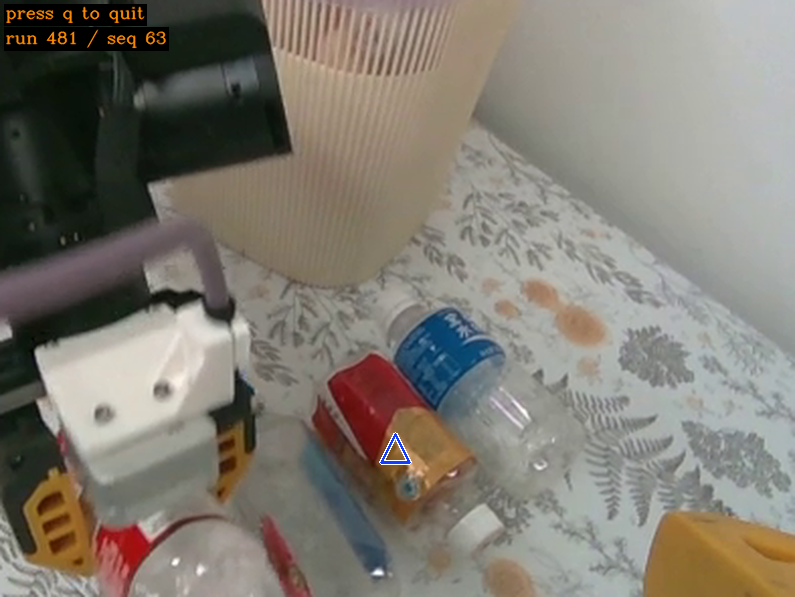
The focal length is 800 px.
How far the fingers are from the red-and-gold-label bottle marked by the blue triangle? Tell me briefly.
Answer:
37.8 centimetres, roughly.
